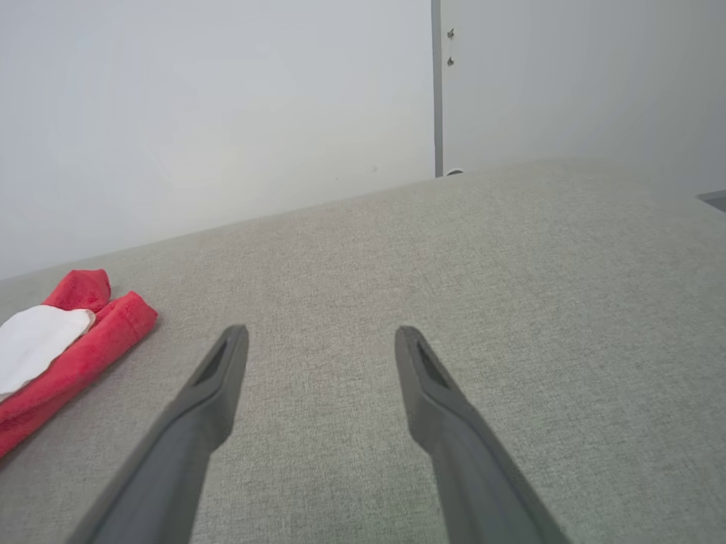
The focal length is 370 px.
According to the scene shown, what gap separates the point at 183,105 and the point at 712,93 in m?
0.948

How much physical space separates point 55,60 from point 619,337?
2.214 feet

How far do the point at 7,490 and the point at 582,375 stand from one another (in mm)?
337

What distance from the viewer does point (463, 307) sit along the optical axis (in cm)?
26.0

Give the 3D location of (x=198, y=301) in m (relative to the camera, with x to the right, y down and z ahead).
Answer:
(-0.138, 0.025, 0.298)

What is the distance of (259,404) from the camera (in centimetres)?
21.7

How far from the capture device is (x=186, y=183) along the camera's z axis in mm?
573

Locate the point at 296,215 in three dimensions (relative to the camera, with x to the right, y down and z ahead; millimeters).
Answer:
(-75, -63, 412)

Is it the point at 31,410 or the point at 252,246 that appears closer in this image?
the point at 31,410

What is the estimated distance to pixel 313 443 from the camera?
7.76 inches

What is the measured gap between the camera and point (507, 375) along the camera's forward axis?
0.217 meters

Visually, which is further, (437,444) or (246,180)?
(246,180)

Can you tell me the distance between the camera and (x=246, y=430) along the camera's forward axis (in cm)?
20.5

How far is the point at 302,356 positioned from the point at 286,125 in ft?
1.404

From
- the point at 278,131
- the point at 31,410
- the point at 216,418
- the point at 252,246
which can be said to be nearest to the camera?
the point at 216,418

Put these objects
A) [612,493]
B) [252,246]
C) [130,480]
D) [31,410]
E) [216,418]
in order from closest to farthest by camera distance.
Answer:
[130,480]
[216,418]
[612,493]
[31,410]
[252,246]

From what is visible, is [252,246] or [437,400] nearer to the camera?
[437,400]

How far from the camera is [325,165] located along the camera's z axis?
605 mm

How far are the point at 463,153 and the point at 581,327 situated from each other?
21.84 inches

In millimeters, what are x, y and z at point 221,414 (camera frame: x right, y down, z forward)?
(-31, 31, 79)

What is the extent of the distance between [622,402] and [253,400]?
7.75 inches

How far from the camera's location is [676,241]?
0.304 m

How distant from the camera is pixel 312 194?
24.72 inches
